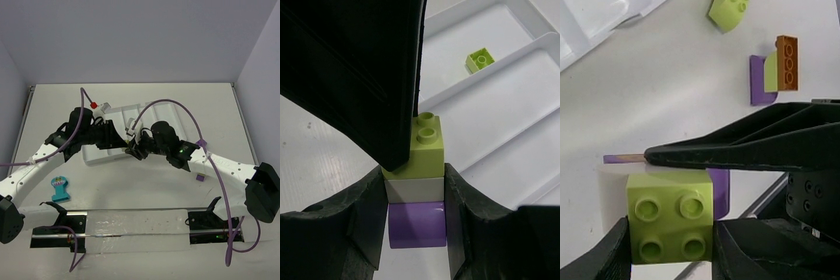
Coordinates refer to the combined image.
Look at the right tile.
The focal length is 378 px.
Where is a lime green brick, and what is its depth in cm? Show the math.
Pixel: (669, 216)
Edges: (669, 172), (673, 262)
Apparent span = √((673 − 669)² + (262 − 172)²) = 90 px
Physical span ≈ 3.4 cm
Distance = focal length × physical span ÷ apparent span = 378 × 3.4 ÷ 90 = 14.3 cm
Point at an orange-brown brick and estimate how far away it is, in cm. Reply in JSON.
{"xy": [787, 60], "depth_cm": 44.2}
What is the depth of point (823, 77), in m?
0.610
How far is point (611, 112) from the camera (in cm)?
34.5
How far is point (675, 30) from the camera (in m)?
0.387
